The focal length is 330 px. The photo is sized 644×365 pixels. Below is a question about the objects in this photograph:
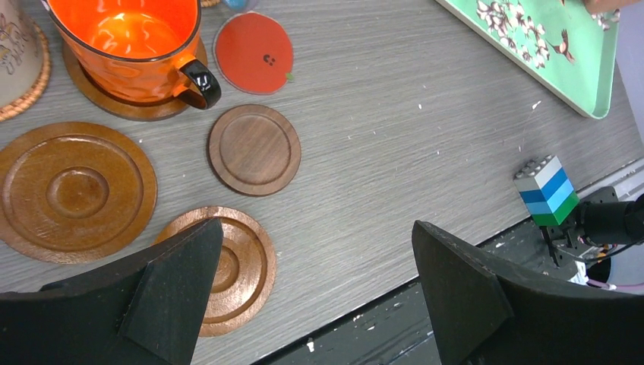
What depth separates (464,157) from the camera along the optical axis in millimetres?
431

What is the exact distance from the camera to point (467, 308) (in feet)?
0.31

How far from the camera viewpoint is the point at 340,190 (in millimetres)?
350

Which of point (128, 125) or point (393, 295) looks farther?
point (393, 295)

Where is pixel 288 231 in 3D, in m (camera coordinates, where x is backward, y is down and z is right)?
(-0.322, 0.047, -0.033)

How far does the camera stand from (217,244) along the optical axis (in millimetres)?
143

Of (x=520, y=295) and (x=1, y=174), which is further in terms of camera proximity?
(x=1, y=174)

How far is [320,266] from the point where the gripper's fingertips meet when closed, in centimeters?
19.2

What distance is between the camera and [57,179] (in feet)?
0.81

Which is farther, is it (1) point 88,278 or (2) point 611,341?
(1) point 88,278

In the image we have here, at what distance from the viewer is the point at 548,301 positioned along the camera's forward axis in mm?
60

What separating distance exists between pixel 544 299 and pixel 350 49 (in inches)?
14.32

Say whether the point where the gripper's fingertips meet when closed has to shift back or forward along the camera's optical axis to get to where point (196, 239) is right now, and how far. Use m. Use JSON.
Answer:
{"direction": "back", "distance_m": 0.031}

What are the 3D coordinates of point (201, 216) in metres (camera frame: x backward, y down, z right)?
(-0.281, 0.028, -0.103)

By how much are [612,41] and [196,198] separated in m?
0.77

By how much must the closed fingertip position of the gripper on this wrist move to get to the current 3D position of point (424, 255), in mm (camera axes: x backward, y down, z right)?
(19, 10, 44)

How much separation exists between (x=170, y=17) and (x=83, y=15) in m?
0.06

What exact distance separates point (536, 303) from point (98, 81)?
29.5 centimetres

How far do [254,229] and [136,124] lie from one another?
0.446ft

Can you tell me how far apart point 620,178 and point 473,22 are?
40.9 centimetres

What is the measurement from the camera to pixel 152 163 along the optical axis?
0.921 ft

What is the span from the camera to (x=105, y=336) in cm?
6.9

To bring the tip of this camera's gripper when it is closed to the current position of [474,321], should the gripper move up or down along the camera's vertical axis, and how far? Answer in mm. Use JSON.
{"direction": "down", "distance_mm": 19}

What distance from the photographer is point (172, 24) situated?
0.901ft

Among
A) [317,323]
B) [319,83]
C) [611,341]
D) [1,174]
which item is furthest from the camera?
[319,83]

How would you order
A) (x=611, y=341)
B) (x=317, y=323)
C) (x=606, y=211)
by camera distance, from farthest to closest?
(x=606, y=211)
(x=317, y=323)
(x=611, y=341)

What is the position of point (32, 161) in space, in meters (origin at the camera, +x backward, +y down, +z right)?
(-0.241, -0.016, -0.215)
